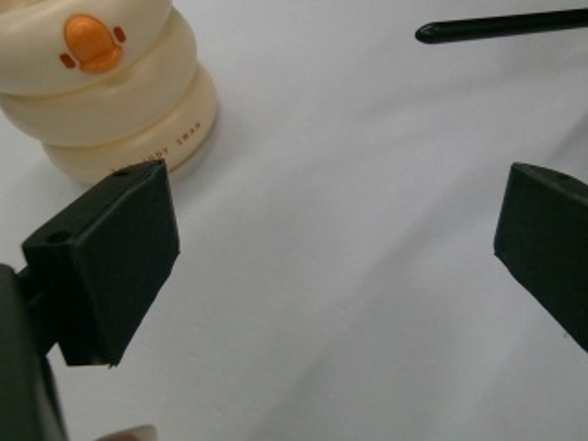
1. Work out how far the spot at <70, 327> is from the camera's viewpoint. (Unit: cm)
It's 7.2 centimeters away.
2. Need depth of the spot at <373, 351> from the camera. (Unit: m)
I'd say 0.161 meters.
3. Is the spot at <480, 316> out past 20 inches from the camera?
No
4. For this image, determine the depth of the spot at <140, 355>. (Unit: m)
The spot at <140, 355> sits about 0.178 meters away.
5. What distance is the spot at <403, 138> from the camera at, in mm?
I'd estimate 219 millimeters.
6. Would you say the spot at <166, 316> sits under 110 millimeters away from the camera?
No
